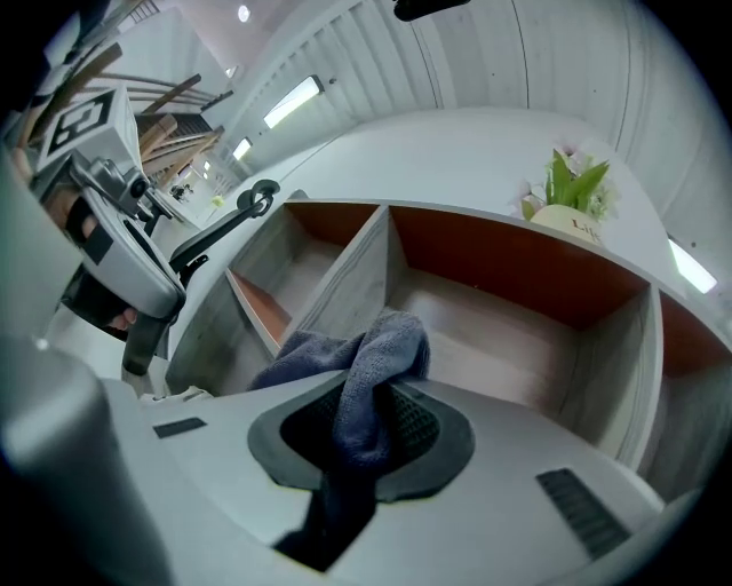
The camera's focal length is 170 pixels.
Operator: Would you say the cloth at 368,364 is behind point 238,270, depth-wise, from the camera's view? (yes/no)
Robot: no
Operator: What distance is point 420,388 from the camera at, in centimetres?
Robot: 7.9 centimetres
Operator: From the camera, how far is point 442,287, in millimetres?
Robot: 266 millimetres
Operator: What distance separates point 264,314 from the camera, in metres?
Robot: 0.227 metres
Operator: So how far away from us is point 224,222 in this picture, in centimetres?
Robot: 50.8 centimetres
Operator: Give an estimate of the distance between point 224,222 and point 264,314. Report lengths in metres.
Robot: 0.542 metres
